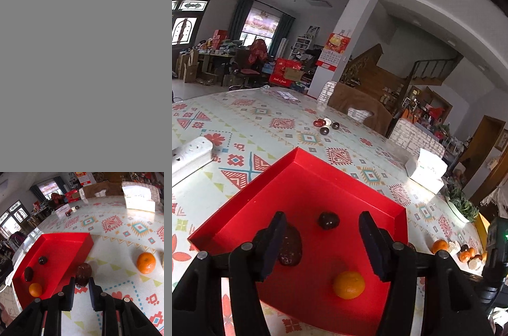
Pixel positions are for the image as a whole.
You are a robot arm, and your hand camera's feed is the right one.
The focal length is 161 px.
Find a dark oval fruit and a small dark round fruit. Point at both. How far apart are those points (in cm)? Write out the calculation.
Dark oval fruit: at (290, 246), depth ≈ 15.2 cm
Small dark round fruit: at (329, 220), depth ≈ 20.4 cm
Offset across the image ≈ 4.4 cm
Depth offset = 20.4 − 15.2 = 5.2 cm
Total distance = √(offset across the image² + depth offset²) = √(4.4² + 5.2²) = 6.8 cm
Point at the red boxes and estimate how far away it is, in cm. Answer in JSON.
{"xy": [279, 69], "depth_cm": 225.1}
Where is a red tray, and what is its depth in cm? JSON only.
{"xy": [261, 184], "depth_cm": 21.3}
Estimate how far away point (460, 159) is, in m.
2.88
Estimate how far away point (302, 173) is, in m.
0.29
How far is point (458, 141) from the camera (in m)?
2.86
